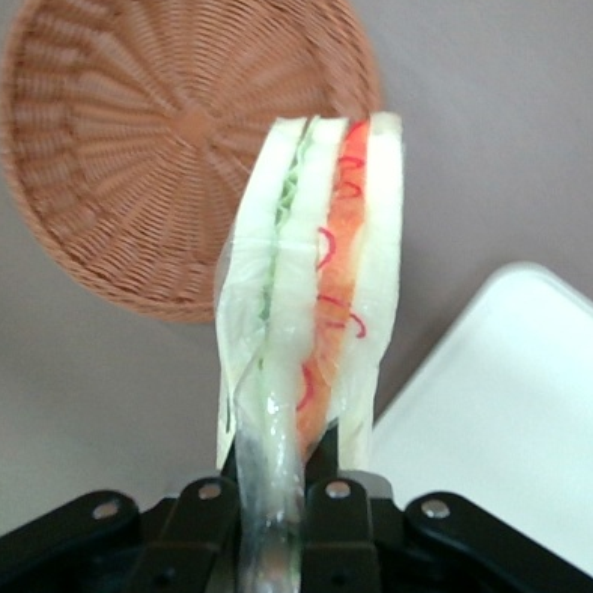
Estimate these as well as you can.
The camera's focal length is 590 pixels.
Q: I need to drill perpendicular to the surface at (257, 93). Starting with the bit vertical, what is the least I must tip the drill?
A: 3°.
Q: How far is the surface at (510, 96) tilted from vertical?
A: 90°.
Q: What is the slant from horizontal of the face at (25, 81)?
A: 56°.
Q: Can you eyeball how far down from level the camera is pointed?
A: 73°.
